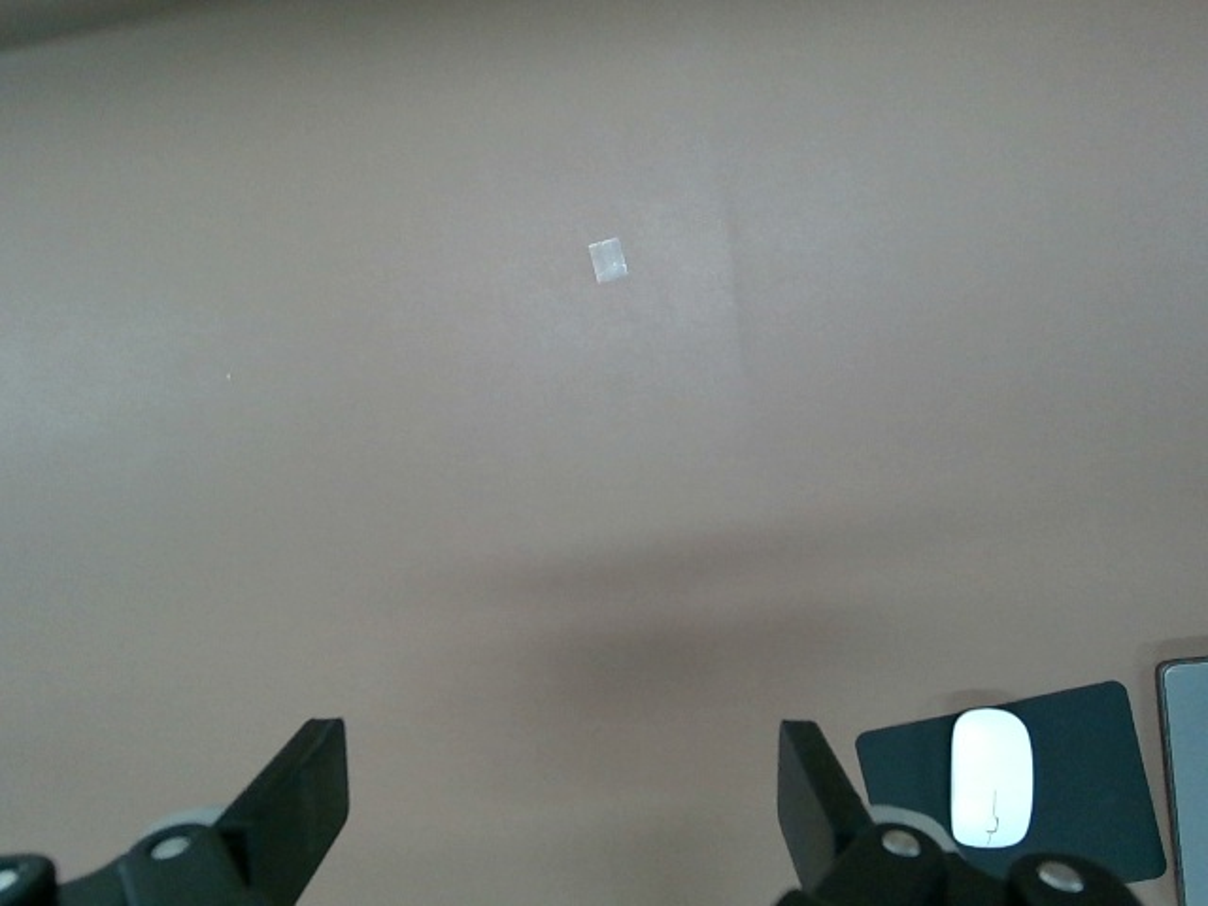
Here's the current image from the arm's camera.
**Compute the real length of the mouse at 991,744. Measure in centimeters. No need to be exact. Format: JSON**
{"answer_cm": 11}

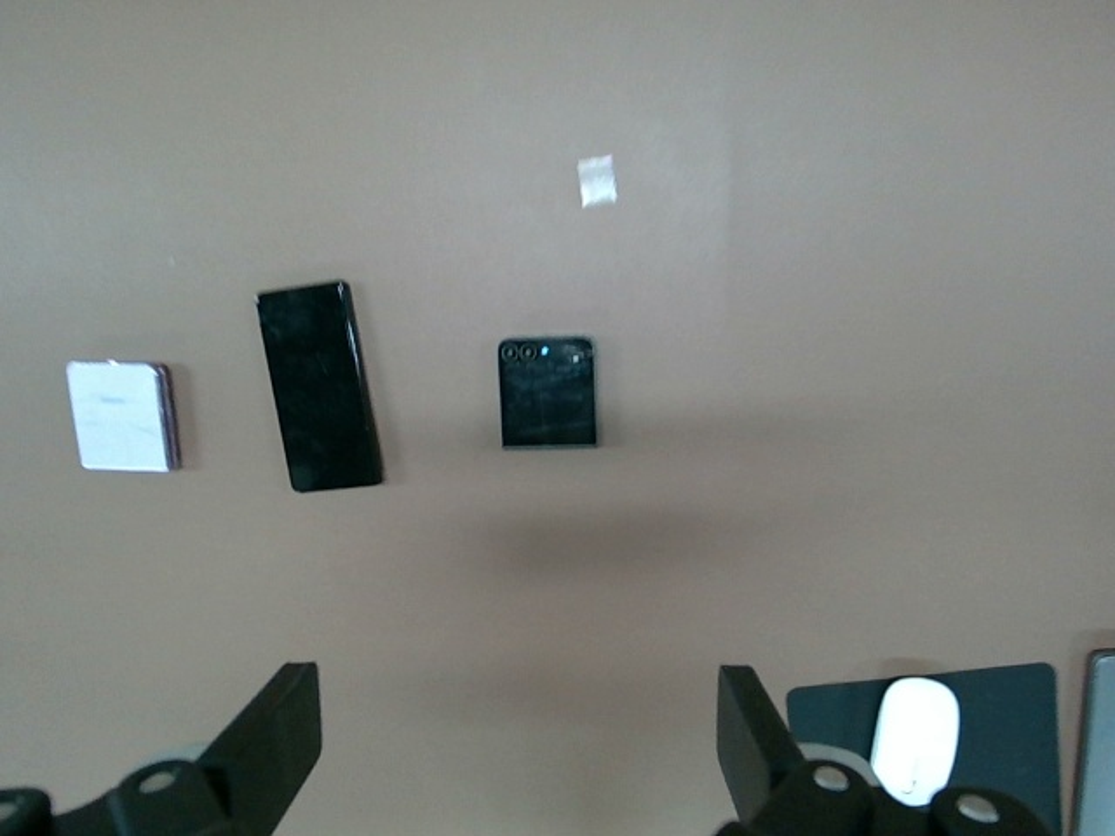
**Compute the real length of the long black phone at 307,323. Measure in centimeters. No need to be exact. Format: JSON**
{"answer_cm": 15}

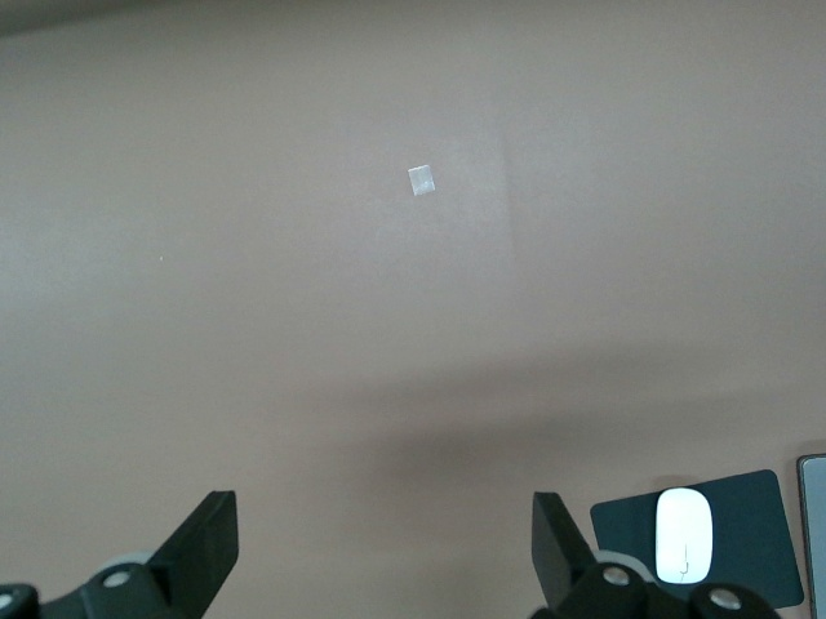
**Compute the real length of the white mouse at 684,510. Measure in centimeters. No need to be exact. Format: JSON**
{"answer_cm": 11}

